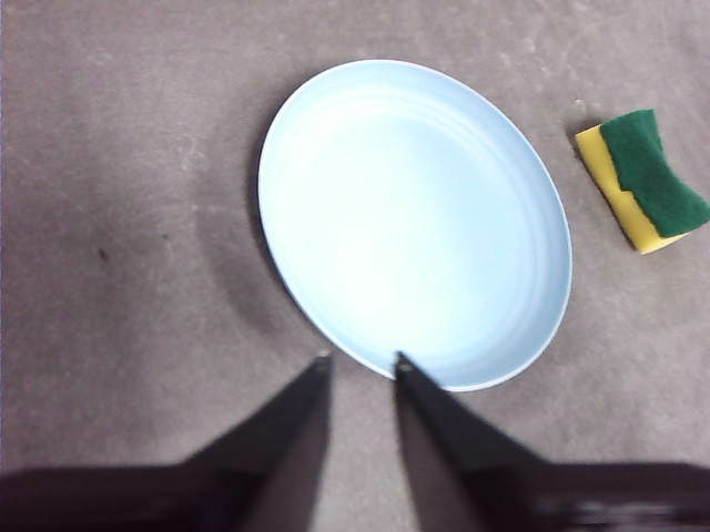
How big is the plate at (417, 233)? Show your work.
Actual size ~ 19.8 cm
Edges: (288, 99), (541, 352)
Apparent size = sqrt((541 - 288)**2 + (352 - 99)**2) = 358 px
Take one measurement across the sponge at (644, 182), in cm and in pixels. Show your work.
Actual size ~ 10.0 cm
Edges: (609, 122), (678, 238)
Apparent size = sqrt((678 - 609)**2 + (238 - 122)**2) = 135 px
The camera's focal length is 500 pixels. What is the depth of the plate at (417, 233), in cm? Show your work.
Distance = focal length * actual size / apparent size = 500 * 19.8 / 358 = 27.7 cm
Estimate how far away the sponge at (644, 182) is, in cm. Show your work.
Distance = focal length * actual size / apparent size = 500 * 10.0 / 135 = 37.0 cm
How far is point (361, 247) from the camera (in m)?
0.287
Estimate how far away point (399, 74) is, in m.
0.319
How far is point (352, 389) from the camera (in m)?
0.263
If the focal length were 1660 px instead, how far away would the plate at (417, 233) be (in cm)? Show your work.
Distance = focal length * actual size / apparent size = 1660 * 19.8 / 358 = 91.8 cm
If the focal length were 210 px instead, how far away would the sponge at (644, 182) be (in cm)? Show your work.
Distance = focal length * actual size / apparent size = 210 * 10.0 / 135 = 15.6 cm
